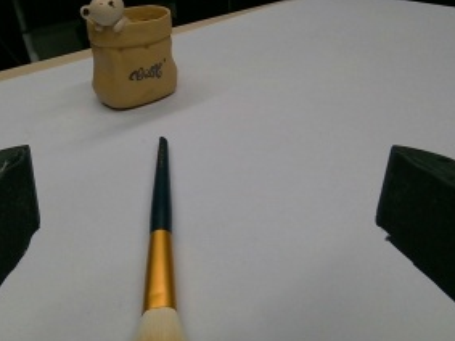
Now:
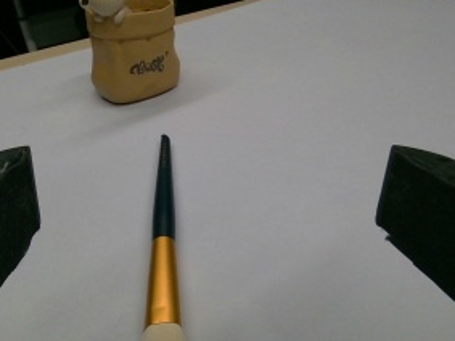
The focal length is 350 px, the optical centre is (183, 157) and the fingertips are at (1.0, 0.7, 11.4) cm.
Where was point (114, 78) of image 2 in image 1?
[114, 84]
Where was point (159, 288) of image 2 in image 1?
[156, 276]
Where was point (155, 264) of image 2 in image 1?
[152, 255]
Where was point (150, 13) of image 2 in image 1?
[147, 22]
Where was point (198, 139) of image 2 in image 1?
[195, 140]
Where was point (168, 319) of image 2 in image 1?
[164, 303]
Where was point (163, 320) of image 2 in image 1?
[159, 305]
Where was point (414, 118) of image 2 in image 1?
[409, 121]
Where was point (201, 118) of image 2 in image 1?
[198, 121]
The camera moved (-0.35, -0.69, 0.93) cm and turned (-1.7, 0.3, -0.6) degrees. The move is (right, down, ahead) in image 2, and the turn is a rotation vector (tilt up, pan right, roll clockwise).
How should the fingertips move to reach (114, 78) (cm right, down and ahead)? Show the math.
Same point in image 1: (114, 84)
Lens distortion: small
Corrected for the turn = (114, 84) rotated by (1.7, -0.3, 0.6) degrees = (112, 72)
Disparity in y = 72 - 78 = -6 px, too small to triangulate
Depth: about 30.2 cm
Right of the camera = (x - centre x) * depth / focal length = (114 - 183) * 30.2 / 350 = -6.0 cm
Down from the camera = (y - centre y) * depth / focal length = (78 - 157) * 30.2 / 350 = -6.8 cm
From the fingertips = (right, down, depth) - fingertips = (-6.0, -6.8, 30.2) - (1.0, 0.7, 11.4) = (-7.0, -7.5, 18.8) cm
Between the fingers? no
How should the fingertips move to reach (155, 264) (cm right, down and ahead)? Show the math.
Same point in image 1: (152, 255)
Lens distortion: small
Corrected for the turn = (152, 255) rotated by (1.7, -0.3, 0.6) degrees = (149, 244)
Disparity in y = 244 - 264 = -20 px
Pixels from centre = 244 - 157 = 87 px
Depth = (focal length * move down - pixels from centre * move ahead) / disparity = (350 * (-0.69) - 87 * 0.93) / (-20) = (-241.5 - 80.91) / (-20) = -322.41 / (-20) = 16.1 cm
Right of the camera = (x - centre x) * depth / focal length = (155 - 183) * 16.1 / 350 = -1.3 cm
Down from the camera = (y - centre y) * depth / focal length = (264 - 157) * 16.1 / 350 = 4.9 cm
From the fingertips = (right, down, depth) - fingertips = (-1.3, 4.9, 16.1) - (1.0, 0.7, 11.4) = (-2.3, 4.2, 4.7) cm
Between the fingers? no
